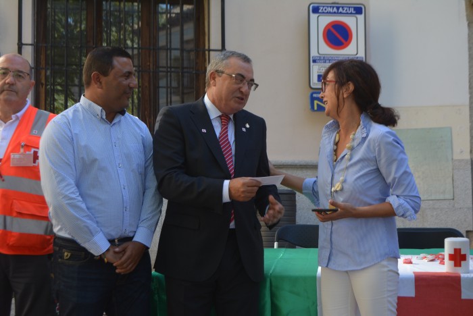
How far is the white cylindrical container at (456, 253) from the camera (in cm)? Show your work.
Endpoints: (456, 237), (456, 272)
True size ≈ 19.6 cm
Size in pixels = 272 - 237 = 35 px
Focal length ≈ 610 px
Depth = focal length * true size / size in pixels = 610 * 19.6 / 35 = 341.6 cm
